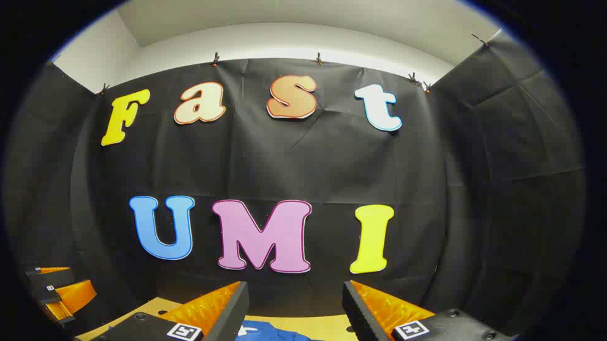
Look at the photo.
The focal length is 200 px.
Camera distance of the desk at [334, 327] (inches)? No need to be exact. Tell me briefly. Relative to the camera, the desk at [334, 327] sits at a depth of 22 in.
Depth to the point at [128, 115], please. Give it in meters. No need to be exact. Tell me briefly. The depth of the point at [128, 115] is 0.67 m.
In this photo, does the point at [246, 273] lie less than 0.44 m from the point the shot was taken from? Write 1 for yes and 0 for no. 0
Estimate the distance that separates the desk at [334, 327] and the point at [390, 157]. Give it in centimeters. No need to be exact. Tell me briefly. Taking depth into account, the desk at [334, 327] and the point at [390, 157] are 83 cm apart.
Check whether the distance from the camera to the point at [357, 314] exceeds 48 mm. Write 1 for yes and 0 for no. 1
